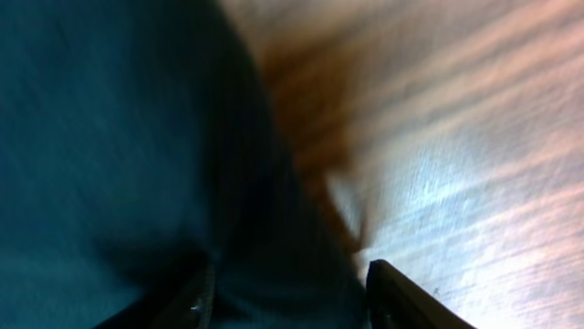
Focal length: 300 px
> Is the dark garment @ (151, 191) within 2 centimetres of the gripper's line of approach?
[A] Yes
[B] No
B
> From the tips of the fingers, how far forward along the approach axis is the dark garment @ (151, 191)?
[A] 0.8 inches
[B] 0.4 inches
B
